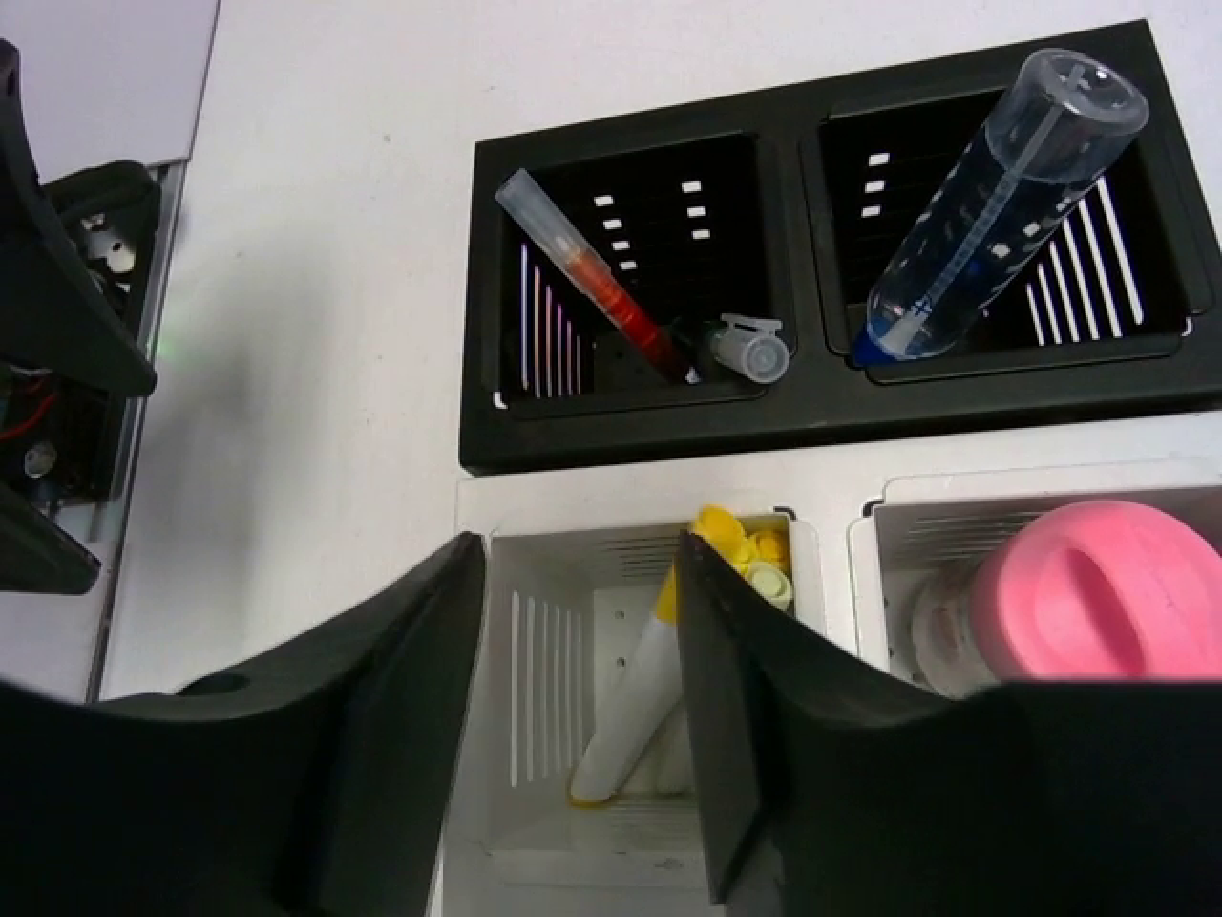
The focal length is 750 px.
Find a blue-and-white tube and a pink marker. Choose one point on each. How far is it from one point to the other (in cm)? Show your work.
Blue-and-white tube: at (993, 201), depth ≈ 19.4 cm
Pink marker: at (1089, 593), depth ≈ 13.6 cm
Gap in the image plane ≈ 9.4 cm
Depth gap = 19.4 - 13.6 = 5.8 cm
Straight-line distance = sqrt(gap in the image plane^2 + depth gap^2) = sqrt(9.4^2 + 5.8^2) = 11.0 cm
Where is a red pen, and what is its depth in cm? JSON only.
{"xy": [592, 277], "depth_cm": 23.0}
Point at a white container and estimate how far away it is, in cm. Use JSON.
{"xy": [833, 558], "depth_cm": 17.0}
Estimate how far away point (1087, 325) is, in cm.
21.0
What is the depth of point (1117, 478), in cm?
16.2
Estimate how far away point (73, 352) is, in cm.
26.8
